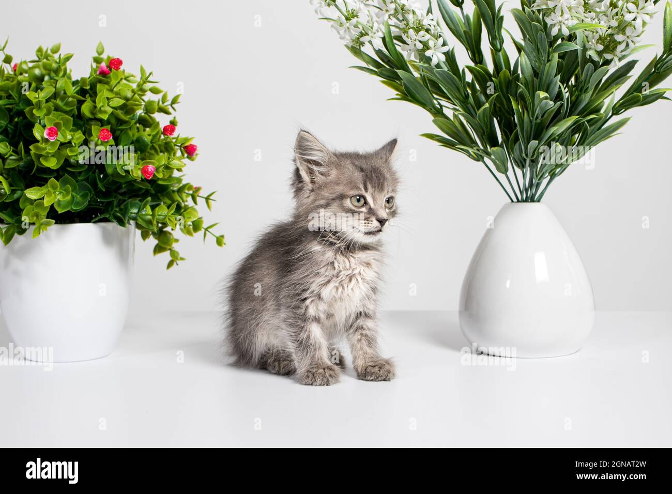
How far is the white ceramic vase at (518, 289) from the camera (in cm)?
88.3
